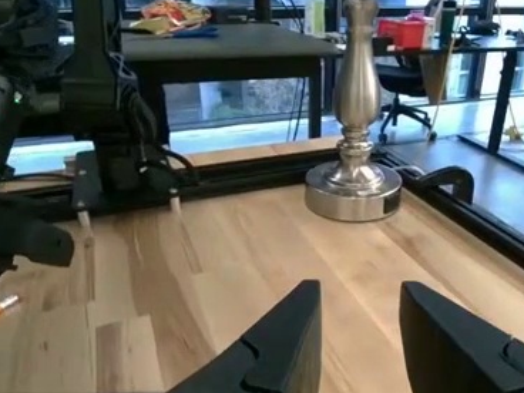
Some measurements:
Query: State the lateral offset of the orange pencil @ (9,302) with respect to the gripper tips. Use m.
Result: 0.294 m left, more or less.
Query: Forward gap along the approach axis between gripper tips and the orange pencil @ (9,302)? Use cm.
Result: 26.5 cm ahead.
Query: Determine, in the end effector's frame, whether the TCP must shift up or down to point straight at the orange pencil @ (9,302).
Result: It's down.
